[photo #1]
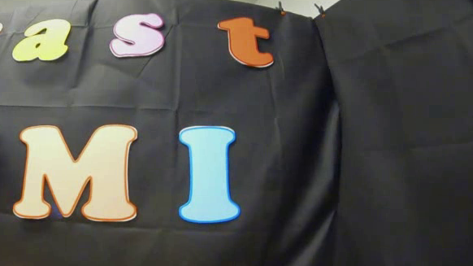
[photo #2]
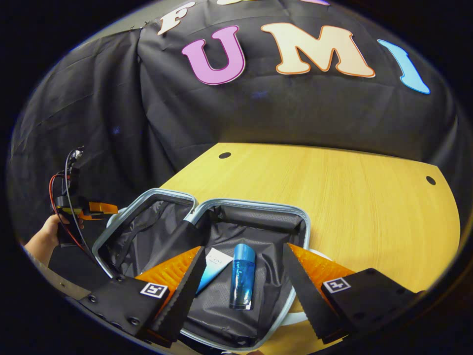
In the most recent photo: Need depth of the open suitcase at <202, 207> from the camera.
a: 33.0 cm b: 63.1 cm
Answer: a: 33.0 cm
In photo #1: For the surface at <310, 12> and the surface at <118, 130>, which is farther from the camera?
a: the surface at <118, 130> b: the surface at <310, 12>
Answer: b: the surface at <310, 12>
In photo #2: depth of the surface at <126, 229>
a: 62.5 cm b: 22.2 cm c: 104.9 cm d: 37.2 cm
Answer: d: 37.2 cm
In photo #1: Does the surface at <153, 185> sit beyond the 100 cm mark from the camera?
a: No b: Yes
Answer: a: No
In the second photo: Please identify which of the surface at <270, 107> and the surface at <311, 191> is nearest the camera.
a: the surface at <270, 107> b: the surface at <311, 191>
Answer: b: the surface at <311, 191>
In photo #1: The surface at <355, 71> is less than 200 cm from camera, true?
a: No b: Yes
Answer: b: Yes
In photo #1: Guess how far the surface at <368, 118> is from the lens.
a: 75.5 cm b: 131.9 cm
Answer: a: 75.5 cm
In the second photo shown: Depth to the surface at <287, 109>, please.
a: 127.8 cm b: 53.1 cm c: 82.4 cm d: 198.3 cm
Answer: b: 53.1 cm
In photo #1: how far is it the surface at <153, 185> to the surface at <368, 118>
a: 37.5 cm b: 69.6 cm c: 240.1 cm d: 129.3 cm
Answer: b: 69.6 cm
